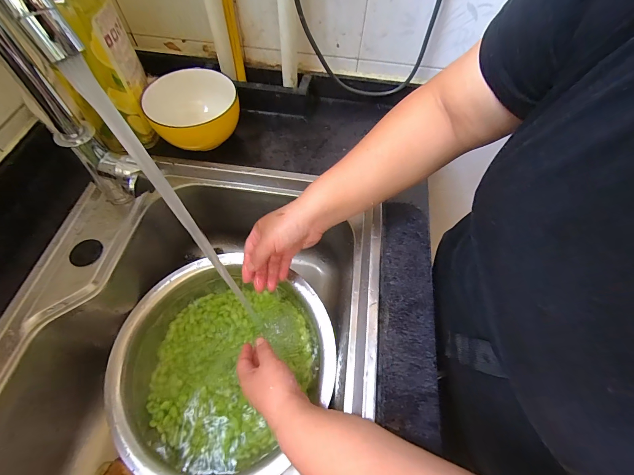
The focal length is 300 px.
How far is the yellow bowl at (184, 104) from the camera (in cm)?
46.4
